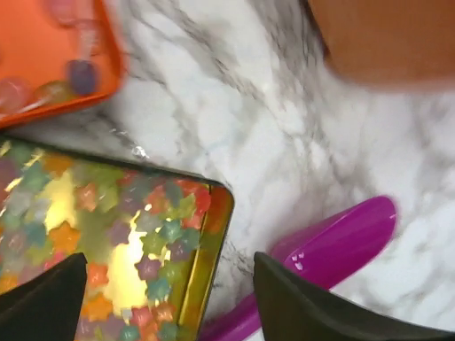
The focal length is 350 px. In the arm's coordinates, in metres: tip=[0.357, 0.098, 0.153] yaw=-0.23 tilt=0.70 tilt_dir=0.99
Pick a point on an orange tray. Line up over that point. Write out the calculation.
Orange tray: at (35, 48)
Spot straight below the gripper: (129, 206)
Gap right in the picture ~ -0.058 m
Gap up in the picture ~ 0.111 m
Picture right, in the arm's axes = (cos(yaw), sin(yaw)) = (cos(-0.23), sin(-0.23)) = (0.974, -0.228)
Picture up, in the arm's axes = (-sin(yaw), cos(yaw)) = (0.228, 0.974)
Move = gap right * picture right + gap up * picture up = -0.058 * (0.974, -0.228) + 0.111 * (0.228, 0.974) = (-0.031, 0.121) m
Target = tip + move = (0.357, 0.098) + (-0.031, 0.121) = (0.326, 0.219) m
Length of the move = sqrt((-0.031)**2 + 0.121**2) = 0.125 m
Lined up already (within 0.02 m)? 0.125 >= 0.02, so no
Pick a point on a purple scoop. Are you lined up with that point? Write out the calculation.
Purple scoop: at (325, 252)
Spot straight below the gripper: (129, 206)
Gap right in the picture ~ 0.155 m
Gap up in the picture ~ -0.044 m
Picture right, in the arm's axes = (cos(yaw), sin(yaw)) = (cos(-0.23), sin(-0.23)) = (0.974, -0.228)
Picture up, in the arm's axes = (-sin(yaw), cos(yaw)) = (0.228, 0.974)
Move = gap right * picture right + gap up * picture up = 0.155 * (0.974, -0.228) + (-0.044) * (0.228, 0.974) = (0.141, -0.078) m
Target = tip + move = (0.357, 0.098) + (0.141, -0.078) = (0.498, 0.020) m
Length of the move = sqrt(0.141**2 + (-0.078)**2) = 0.161 m
Lined up (within 0.02 m)? 0.161 >= 0.02, so no
